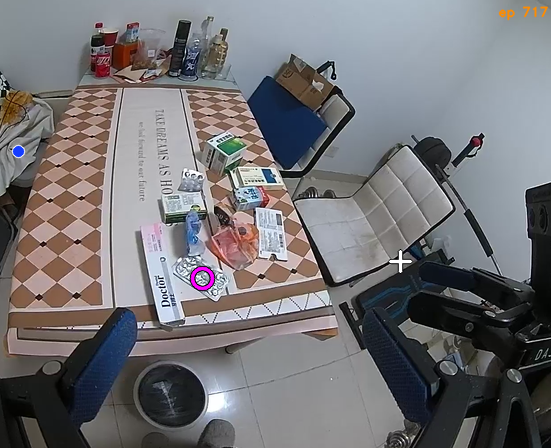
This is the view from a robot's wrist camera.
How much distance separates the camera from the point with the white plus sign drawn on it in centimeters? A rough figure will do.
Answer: 195 cm
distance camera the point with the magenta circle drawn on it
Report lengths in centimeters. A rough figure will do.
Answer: 51 cm
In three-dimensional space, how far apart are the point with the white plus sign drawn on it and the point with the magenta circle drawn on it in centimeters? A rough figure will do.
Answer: 183 cm
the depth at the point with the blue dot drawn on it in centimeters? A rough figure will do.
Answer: 70 cm
